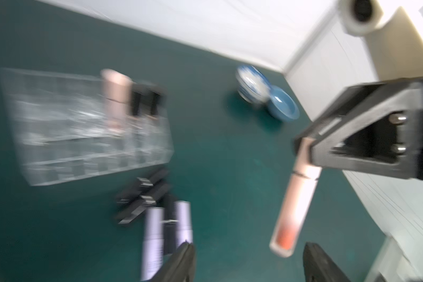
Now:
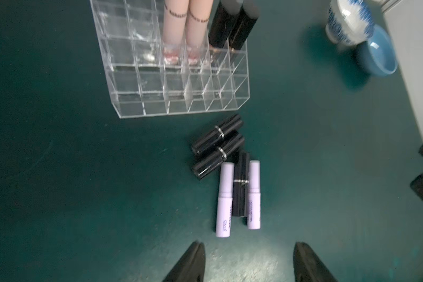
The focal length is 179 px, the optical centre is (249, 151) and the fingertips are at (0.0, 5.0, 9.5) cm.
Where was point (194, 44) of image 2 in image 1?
[118, 117]
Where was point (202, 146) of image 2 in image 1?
[126, 196]
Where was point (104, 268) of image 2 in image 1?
out of view
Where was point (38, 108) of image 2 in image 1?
out of view
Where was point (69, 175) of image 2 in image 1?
out of view
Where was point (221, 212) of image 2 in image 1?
[146, 255]
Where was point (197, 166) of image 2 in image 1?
[120, 215]
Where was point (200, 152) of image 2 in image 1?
[124, 203]
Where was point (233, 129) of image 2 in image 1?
[160, 178]
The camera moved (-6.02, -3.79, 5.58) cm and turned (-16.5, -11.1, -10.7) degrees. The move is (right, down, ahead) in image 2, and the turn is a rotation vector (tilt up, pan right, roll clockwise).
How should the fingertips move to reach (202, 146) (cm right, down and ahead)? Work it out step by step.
Same point in image 1: (126, 196)
Lens distortion: small
Corrected for the turn = (126, 196) rotated by (16.5, 11.1, 10.7) degrees = (172, 124)
Parallax in x = 172 - 202 = -30 px
Pixels from centre = 172 - 249 = -77 px
Depth = (focal length * move right - pixels from centre * move ahead) / parallax = (179 * (-6.02) - (-77) * 5.58) / (-30) = (-1077.58 - (-429.66)) / (-30) = -647.92 / (-30) = 21.6 cm
Right of the camera = (x - centre x) * depth / focal length = (202 - 249) * 21.6 / 179 = -5.7 cm
Down from the camera = (y - centre y) * depth / focal length = (146 - 151) * 21.6 / 179 = -0.6 cm
From the fingertips = (right, down, depth) - fingertips = (-5.7, -0.6, 21.6) - (0.0, 5.0, 9.5) = (-5.7, -5.6, 12.1) cm
If I closed now, would that point be between the fingertips? no
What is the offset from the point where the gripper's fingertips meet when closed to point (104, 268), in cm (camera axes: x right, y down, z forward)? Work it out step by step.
Same point in image 1: out of view, so can't triangulate
Estimated depth ~ 16.3 cm
Right of the camera ~ -13.3 cm
Down from the camera ~ 10.0 cm
From the fingertips = (right, down, depth) - fingertips = (-13.3, 10.0, 16.3) - (0.0, 5.0, 9.5) = (-13.3, 5.0, 6.8) cm
If I closed now, would that point be between the fingertips? no
